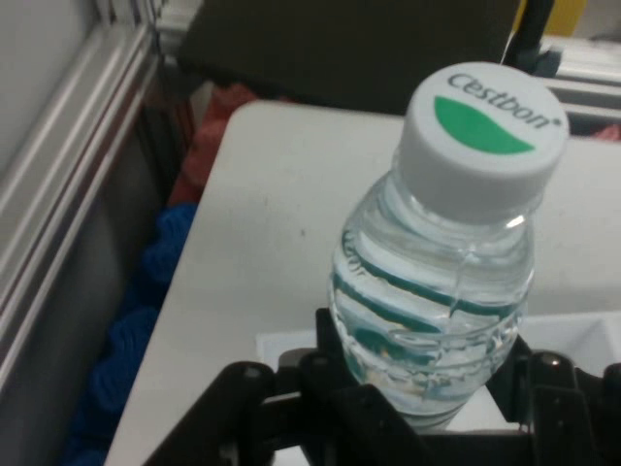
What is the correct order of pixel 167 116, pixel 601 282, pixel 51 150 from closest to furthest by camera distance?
pixel 601 282 < pixel 51 150 < pixel 167 116

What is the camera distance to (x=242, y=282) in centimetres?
45.3

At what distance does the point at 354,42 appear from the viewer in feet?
2.04

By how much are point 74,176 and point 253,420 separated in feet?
1.54

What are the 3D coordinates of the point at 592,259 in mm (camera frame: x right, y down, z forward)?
(219, 21, 462)

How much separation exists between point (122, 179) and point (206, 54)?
170mm

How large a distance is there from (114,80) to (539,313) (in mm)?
451

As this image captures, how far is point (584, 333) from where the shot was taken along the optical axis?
1.163 ft

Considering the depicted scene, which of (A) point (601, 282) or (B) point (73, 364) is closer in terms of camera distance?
(A) point (601, 282)

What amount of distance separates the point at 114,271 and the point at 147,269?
0.04 meters

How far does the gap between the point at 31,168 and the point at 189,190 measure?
0.22 meters

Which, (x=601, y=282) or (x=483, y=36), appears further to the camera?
(x=483, y=36)

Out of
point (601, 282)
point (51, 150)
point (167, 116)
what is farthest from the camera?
point (167, 116)

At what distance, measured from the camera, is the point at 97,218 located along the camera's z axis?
61.5 centimetres

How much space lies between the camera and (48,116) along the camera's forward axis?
1.825ft

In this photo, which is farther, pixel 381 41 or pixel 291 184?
pixel 381 41

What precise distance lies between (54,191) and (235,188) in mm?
156

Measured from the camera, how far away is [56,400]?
58.1 cm

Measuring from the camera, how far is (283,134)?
1.812 ft

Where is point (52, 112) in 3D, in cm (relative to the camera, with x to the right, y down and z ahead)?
(-24.4, -11.4, 56.1)

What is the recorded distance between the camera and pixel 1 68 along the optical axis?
493 millimetres

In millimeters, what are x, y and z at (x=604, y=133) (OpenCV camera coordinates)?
(291, -98, 588)

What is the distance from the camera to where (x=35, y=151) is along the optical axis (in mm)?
534
